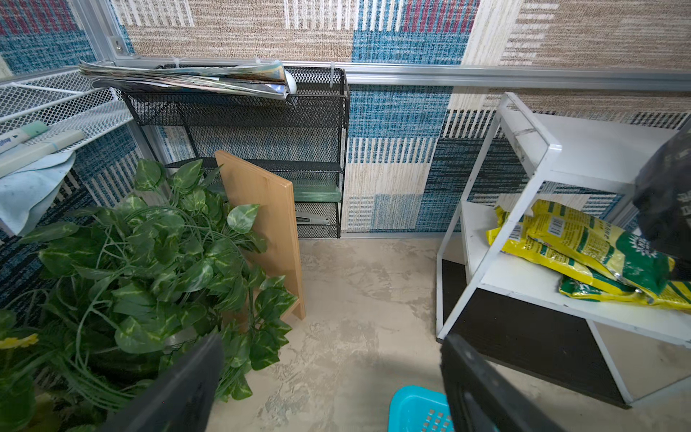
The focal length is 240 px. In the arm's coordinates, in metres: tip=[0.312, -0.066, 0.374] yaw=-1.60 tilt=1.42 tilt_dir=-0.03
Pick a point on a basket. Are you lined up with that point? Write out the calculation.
Basket: pixel (418, 410)
Spot straight below the gripper: below the picture
Offset right in the picture ≈ 0.118 m
Offset up in the picture ≈ 0.065 m
Picture right, in the arm's axes = (cos(yaw), sin(yaw)) = (cos(-1.60), sin(-1.60)) = (-0.029, -1.000)
Picture up, in the arm's axes = (-sin(yaw), cos(yaw)) = (1.000, -0.029)
Move = offset right × picture right + offset up × picture up = 0.118 × (-0.029, -1.000) + 0.065 × (1.000, -0.029) = (0.062, -0.120) m
Target = tip + move = (0.312, -0.066) + (0.062, -0.120) = (0.374, -0.186) m
Distance to move = √(0.062² + (-0.120)²) = 0.135 m
Lined up (within 0.02 m)? 0.135 ≥ 0.02, so no
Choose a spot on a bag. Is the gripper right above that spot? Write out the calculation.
Bag: pixel (605, 248)
Spot straight below the gripper: below the picture
Offset right in the picture ≈ 0.368 m
Offset up in the picture ≈ 0.187 m
Picture right, in the arm's axes = (cos(yaw), sin(yaw)) = (cos(-1.60), sin(-1.60)) = (-0.029, -1.000)
Picture up, in the arm's axes = (-sin(yaw), cos(yaw)) = (1.000, -0.029)
Move = offset right × picture right + offset up × picture up = 0.368 × (-0.029, -1.000) + 0.187 × (1.000, -0.029) = (0.176, -0.373) m
Target = tip + move = (0.312, -0.066) + (0.176, -0.373) = (0.488, -0.439) m
Distance to move = √(0.176² + (-0.373)²) = 0.412 m
Lined up (within 0.02 m)? 0.412 ≥ 0.02, so no
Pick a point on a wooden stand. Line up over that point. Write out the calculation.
Wooden stand: pixel (253, 185)
Spot straight below the gripper: below the picture
Offset right in the picture ≈ -0.114 m
Offset up in the picture ≈ 0.256 m
Picture right, in the arm's axes = (cos(yaw), sin(yaw)) = (cos(-1.60), sin(-1.60)) = (-0.029, -1.000)
Picture up, in the arm's axes = (-sin(yaw), cos(yaw)) = (1.000, -0.029)
Move = offset right × picture right + offset up × picture up = -0.114 × (-0.029, -1.000) + 0.256 × (1.000, -0.029) = (0.259, 0.107) m
Target = tip + move = (0.312, -0.066) + (0.259, 0.107) = (0.571, 0.041) m
Distance to move = √(0.259² + 0.107²) = 0.280 m
Already lined up (within 0.02 m)? 0.280 ≥ 0.02, so no
